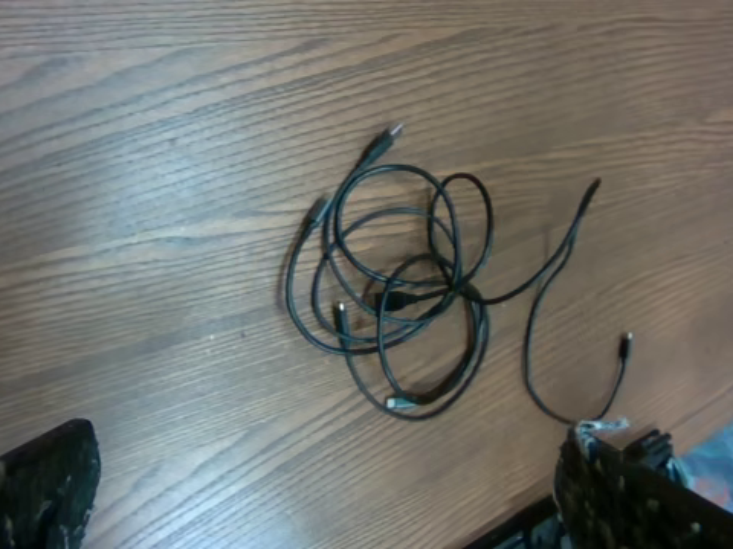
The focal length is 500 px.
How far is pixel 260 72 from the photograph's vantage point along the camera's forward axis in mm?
364

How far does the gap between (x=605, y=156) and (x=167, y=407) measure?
0.508m

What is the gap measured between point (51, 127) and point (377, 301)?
0.270 m

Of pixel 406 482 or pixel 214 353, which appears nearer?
pixel 214 353

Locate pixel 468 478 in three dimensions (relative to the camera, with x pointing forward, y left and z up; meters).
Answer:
(0.497, -0.100, -0.202)

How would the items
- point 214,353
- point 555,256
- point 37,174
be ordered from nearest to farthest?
point 37,174 < point 214,353 < point 555,256

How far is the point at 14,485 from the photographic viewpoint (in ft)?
0.223

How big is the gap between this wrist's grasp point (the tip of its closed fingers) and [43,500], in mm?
48

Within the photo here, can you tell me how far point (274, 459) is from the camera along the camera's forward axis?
1.290 feet

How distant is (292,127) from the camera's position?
380 millimetres

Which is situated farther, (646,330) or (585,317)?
(646,330)

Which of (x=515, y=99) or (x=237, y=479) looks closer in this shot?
(x=237, y=479)

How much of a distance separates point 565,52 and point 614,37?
7.9 centimetres

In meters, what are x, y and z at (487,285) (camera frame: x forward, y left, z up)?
(0.489, -0.117, -0.011)

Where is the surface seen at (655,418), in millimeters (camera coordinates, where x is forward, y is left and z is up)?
(644, -364, -182)

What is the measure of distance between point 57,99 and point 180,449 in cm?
25.3

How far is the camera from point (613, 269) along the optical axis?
58.0 cm

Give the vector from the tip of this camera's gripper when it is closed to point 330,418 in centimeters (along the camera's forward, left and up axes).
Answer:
(32.1, 2.3, -8.7)

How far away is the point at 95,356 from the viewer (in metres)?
0.323

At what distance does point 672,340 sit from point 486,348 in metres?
0.310

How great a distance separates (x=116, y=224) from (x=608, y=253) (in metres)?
0.505

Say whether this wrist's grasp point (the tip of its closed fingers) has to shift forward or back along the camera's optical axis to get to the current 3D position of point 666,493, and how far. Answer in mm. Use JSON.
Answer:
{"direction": "back", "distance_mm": 24}

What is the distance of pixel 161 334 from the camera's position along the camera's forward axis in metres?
0.343

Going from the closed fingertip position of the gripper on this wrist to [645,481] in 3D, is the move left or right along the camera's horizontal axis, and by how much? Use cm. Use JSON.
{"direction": "right", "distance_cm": 4.8}

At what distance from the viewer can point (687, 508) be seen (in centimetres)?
6.7

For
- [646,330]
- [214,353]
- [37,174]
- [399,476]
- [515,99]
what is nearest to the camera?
[37,174]

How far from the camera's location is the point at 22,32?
28.9 centimetres
